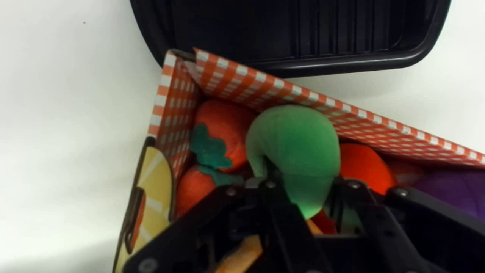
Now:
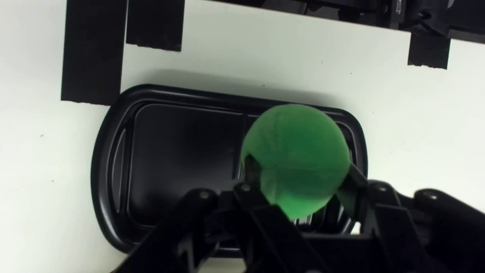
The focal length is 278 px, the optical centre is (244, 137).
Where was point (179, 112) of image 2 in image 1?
out of view
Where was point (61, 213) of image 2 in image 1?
[104, 61]
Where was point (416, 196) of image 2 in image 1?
on the gripper
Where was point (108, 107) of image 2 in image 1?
out of view
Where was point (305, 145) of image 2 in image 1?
moved
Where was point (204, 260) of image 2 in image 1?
on the gripper
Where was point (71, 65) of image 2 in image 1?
out of view
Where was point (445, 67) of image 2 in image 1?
out of view
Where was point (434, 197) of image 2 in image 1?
on the gripper
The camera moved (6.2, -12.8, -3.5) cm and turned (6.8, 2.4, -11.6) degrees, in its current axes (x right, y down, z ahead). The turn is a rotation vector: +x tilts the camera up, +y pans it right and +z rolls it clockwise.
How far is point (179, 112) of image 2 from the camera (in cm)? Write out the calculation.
Same point in image 1: out of view, so can't triangulate
Depth ≈ 26.7 cm
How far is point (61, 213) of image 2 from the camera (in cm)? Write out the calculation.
Same point in image 1: (104, 61)
Lens distortion: small
With the camera's turn undone = (104, 61) rotated by (-6.8, -2.4, 11.6) degrees = (109, 67)
Disparity in y = 67 − 213 = -146 px
Pixels from centre = 67 − 137 = -70 px
Depth = (focal length × move down − pixels from centre × move ahead) ÷ disparity = (278 × (-12.8) − (-70) × (-3.5)) ÷ (-146) = (-3558.4 − 245) ÷ (-146) = -3803.4 ÷ (-146) = 26.1 cm
